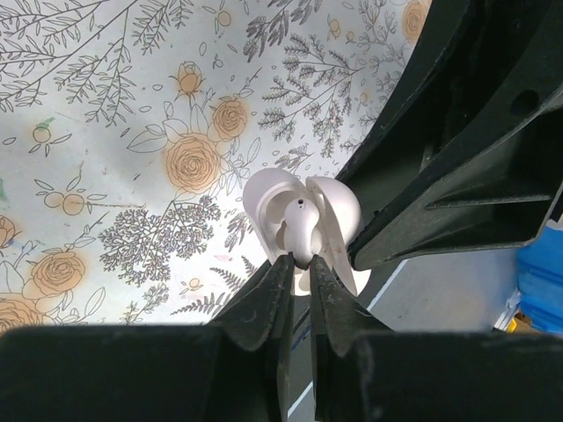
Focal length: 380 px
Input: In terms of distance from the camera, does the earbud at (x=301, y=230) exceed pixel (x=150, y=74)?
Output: no
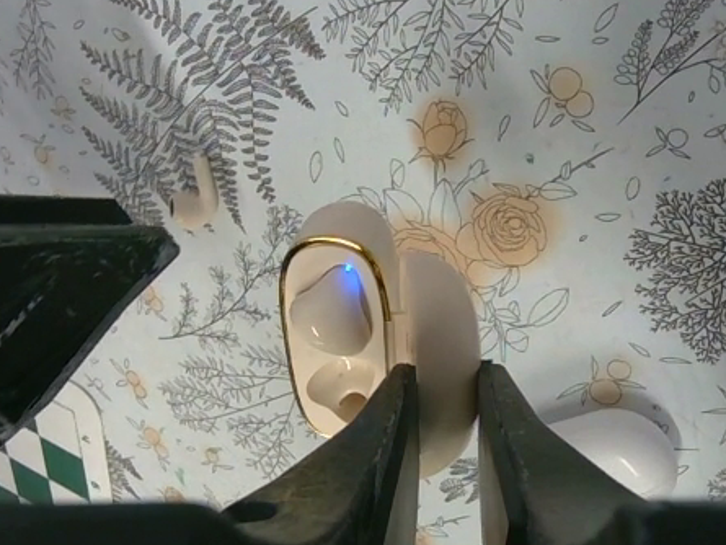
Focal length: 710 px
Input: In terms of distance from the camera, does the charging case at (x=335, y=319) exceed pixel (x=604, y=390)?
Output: no
